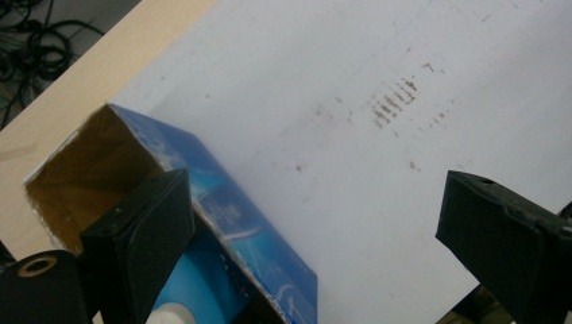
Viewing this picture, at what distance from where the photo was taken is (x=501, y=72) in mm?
372

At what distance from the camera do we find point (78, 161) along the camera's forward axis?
0.266m

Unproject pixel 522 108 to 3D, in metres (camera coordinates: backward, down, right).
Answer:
(-0.368, -0.068, 0.300)

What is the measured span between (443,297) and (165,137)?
373 millimetres

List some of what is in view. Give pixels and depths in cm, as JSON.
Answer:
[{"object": "carton", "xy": [223, 216], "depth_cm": 24.5}]

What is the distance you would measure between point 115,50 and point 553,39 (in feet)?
1.940

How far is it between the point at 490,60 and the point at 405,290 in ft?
1.029

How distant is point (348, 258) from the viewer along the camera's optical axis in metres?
0.370

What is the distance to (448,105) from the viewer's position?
37.4cm

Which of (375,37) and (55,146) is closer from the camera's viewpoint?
(375,37)

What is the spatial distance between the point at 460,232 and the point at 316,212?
29.3cm

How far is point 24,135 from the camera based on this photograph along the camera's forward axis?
0.421 metres

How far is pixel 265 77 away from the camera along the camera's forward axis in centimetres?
39.1

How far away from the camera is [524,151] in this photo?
36.5 centimetres

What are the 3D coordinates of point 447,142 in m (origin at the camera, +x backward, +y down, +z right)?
(-0.372, -0.025, 0.205)

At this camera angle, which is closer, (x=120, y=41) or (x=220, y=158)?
(x=220, y=158)

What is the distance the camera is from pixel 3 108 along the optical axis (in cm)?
115.8

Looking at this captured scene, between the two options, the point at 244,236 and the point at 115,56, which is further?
the point at 115,56
